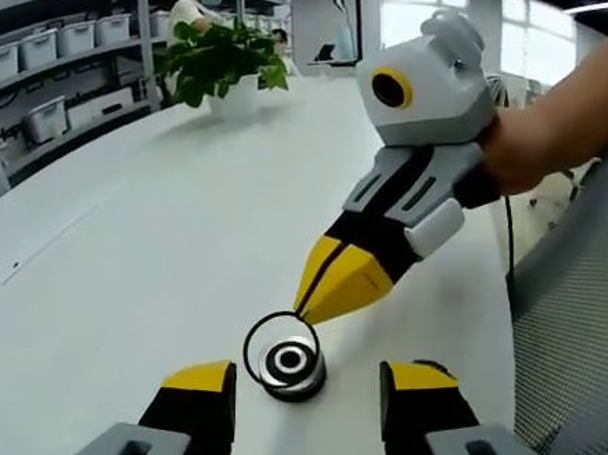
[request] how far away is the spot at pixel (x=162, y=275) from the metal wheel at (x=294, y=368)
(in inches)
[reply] 7
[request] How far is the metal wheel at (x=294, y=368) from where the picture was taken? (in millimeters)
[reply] 161
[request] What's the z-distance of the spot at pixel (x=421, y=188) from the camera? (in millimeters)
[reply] 149
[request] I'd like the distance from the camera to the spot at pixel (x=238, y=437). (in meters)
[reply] 0.14
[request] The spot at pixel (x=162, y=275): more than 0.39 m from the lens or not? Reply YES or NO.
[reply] NO
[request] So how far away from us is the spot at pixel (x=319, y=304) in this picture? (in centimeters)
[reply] 14
